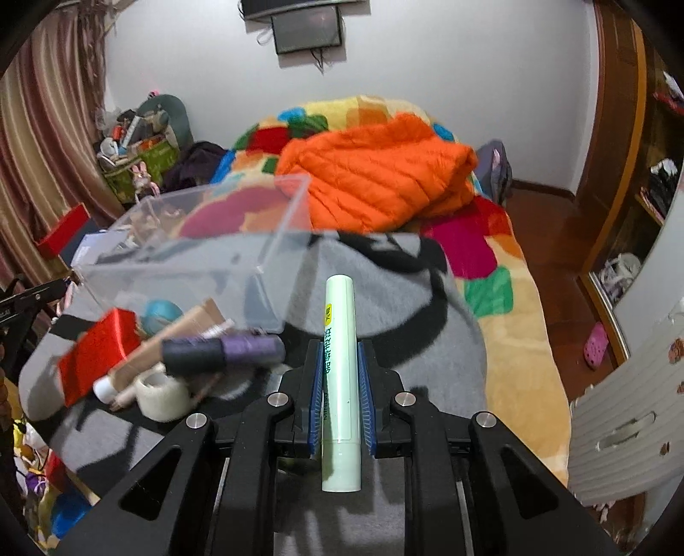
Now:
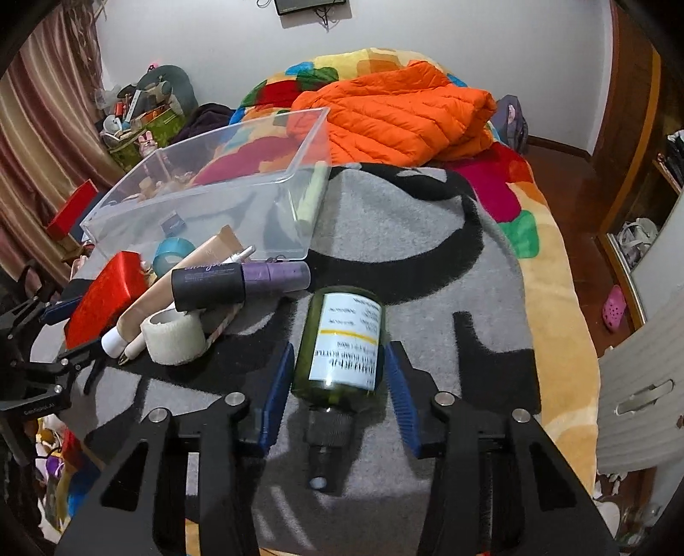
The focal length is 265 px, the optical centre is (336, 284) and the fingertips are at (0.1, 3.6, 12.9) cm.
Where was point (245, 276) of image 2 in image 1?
[226, 351]
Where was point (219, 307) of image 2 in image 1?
[203, 374]
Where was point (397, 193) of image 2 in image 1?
[369, 267]
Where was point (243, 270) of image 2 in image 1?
[224, 345]
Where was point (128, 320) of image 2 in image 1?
[120, 373]
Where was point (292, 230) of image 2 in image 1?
[268, 304]
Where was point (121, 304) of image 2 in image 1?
[114, 358]
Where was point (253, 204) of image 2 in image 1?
[235, 273]
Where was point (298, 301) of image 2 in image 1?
[272, 371]
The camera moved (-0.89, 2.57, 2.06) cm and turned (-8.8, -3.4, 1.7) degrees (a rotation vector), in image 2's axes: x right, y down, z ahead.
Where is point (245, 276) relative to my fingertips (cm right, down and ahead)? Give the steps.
Match in image 1: (226, 351)
Lens distortion: too large to triangulate
Estimated depth ≈ 15.1 cm
Right of the camera ≈ -5.4 cm
Down from the camera ≈ -0.4 cm
From the fingertips = (right, down, depth) - fingertips = (-5.4, -0.4, 15.1) - (0.1, 3.6, 12.9) = (-5.5, -4.0, 2.2) cm
If I closed now, would that point be between the fingertips? no
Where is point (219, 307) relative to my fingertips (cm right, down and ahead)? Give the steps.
Match in image 1: (203, 374)
Lens distortion: too large to triangulate
Estimated depth ≈ 16.1 cm
Right of the camera ≈ -7.6 cm
Down from the camera ≈ 1.5 cm
From the fingertips = (right, down, depth) - fingertips = (-7.6, 1.5, 16.1) - (0.1, 3.6, 12.9) = (-7.7, -2.1, 3.2) cm
If I closed now, would that point be between the fingertips? no
